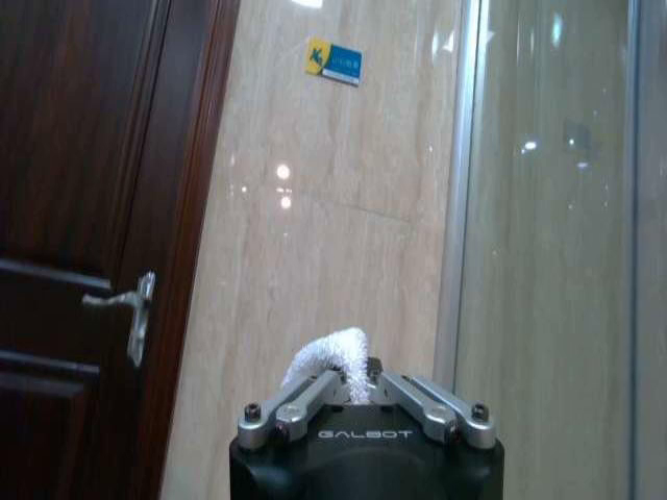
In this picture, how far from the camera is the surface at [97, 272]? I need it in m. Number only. 0.685
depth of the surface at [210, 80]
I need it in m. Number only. 0.669
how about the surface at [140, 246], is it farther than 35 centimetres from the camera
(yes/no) Yes
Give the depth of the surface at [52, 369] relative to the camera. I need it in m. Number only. 0.651
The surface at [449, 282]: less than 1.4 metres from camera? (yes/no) Yes
